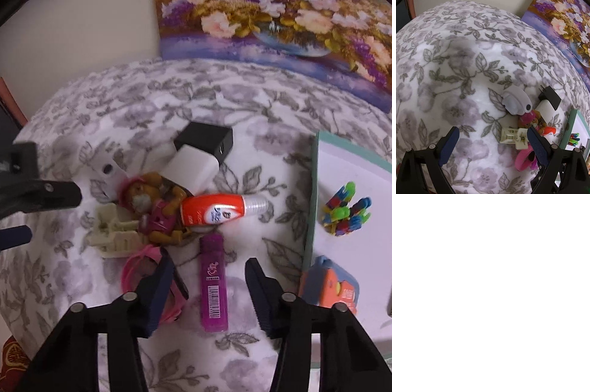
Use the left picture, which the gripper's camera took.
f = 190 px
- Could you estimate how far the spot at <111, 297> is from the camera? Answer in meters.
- 0.142 m
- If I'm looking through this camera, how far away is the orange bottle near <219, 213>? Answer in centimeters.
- 14.8 cm
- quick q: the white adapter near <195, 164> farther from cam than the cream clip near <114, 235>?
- yes
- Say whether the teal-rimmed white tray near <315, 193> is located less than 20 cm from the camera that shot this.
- yes
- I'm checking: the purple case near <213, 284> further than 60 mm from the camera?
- yes
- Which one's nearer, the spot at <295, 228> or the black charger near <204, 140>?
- the spot at <295, 228>
